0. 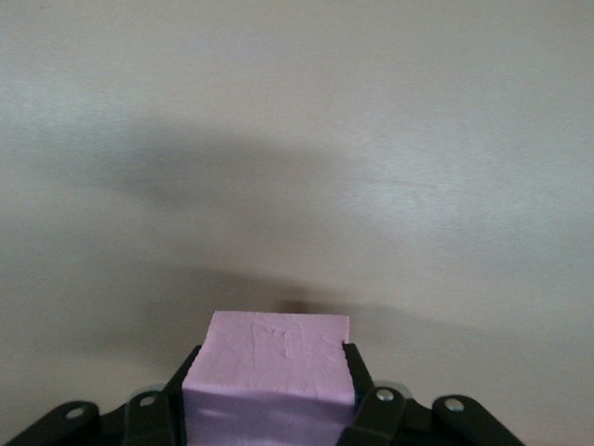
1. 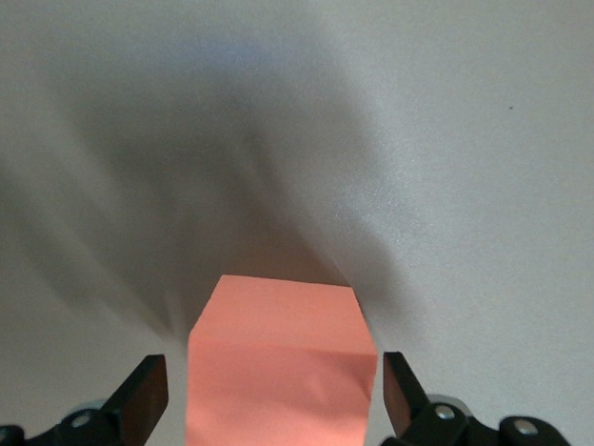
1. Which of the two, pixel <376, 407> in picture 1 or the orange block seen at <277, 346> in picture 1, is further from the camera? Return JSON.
{"answer": "pixel <376, 407> in picture 1"}
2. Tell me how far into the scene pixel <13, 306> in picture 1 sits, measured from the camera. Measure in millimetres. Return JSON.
{"answer_mm": 179}
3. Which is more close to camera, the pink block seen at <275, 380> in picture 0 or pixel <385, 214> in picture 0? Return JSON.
{"answer": "pink block seen at <275, 380> in picture 0"}
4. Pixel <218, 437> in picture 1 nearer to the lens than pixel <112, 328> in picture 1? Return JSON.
{"answer": true}
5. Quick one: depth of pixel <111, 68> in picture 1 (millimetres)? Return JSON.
{"answer_mm": 154}
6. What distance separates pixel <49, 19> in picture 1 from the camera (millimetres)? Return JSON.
{"answer_mm": 150}
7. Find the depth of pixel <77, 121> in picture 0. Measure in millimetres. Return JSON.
{"answer_mm": 203}
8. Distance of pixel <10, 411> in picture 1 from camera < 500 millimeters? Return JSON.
{"answer": true}
